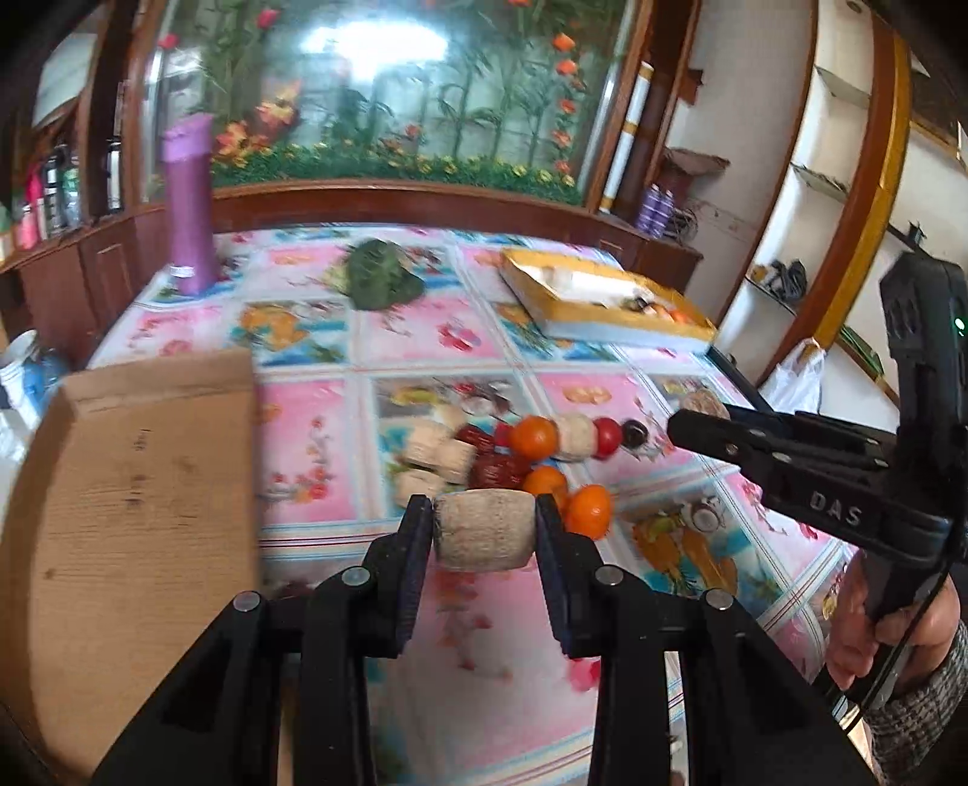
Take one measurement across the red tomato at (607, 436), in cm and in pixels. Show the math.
True size ≈ 3.0 cm
Endpoints: (607, 417), (608, 457)
Size in pixels = √((608 − 607)² + (457 − 417)²) = 40 px
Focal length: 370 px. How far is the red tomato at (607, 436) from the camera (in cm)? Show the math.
Distance from the camera = focal length × true size ÷ size in pixels = 370 × 3.0 ÷ 40 = 27.8 cm
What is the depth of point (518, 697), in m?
0.141
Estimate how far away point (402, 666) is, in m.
0.144
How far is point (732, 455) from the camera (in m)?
0.128
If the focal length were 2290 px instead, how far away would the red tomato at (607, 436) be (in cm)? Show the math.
Distance from the camera = focal length × true size ÷ size in pixels = 2290 × 3.0 ÷ 40 = 171.8 cm
